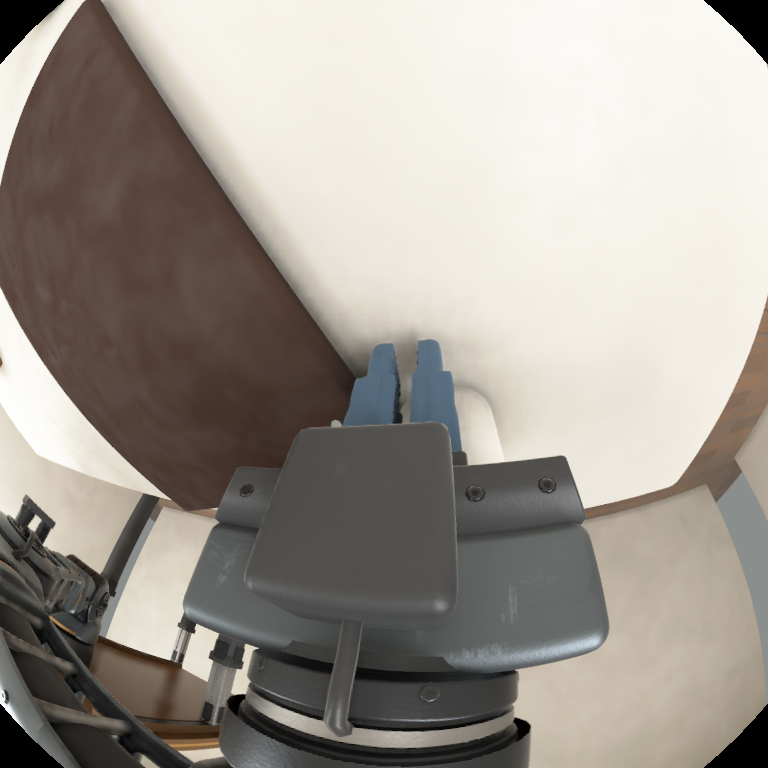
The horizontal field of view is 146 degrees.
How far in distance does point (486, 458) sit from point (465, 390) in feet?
0.170

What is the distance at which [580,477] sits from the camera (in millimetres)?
231

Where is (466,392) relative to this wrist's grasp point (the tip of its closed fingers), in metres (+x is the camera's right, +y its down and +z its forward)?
(0.036, 0.015, 0.019)

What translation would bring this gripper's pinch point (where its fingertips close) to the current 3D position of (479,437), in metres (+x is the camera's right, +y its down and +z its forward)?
(0.036, 0.038, -0.010)

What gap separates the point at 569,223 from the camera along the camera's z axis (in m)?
0.115

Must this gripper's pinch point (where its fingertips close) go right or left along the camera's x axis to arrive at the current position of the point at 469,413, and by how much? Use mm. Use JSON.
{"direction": "right", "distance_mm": 34}

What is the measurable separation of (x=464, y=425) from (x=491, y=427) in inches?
0.85

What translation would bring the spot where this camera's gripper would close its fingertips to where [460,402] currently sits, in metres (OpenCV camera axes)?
(0.030, 0.021, 0.010)

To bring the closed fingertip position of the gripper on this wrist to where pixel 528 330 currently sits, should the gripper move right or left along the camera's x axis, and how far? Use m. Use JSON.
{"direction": "right", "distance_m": 0.068}

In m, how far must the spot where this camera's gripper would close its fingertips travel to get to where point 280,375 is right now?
0.075

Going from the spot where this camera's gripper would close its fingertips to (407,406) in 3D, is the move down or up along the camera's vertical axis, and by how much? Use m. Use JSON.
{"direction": "down", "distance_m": 0.024}

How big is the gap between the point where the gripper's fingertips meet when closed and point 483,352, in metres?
0.046

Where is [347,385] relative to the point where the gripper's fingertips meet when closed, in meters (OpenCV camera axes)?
(-0.034, 0.011, 0.015)

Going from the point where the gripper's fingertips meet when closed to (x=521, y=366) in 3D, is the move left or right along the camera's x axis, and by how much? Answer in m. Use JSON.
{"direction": "right", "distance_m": 0.070}

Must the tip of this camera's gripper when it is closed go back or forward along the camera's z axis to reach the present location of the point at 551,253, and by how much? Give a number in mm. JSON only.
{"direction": "back", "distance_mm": 31}

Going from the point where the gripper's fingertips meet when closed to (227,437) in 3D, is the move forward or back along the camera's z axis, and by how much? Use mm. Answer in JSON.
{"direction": "forward", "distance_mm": 55}

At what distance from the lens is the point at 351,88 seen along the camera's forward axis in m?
0.088

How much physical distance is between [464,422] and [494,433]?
2.2 centimetres

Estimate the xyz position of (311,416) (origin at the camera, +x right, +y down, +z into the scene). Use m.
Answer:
(-0.046, 0.021, 0.187)

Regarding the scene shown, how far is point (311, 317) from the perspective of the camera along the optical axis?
0.518 feet
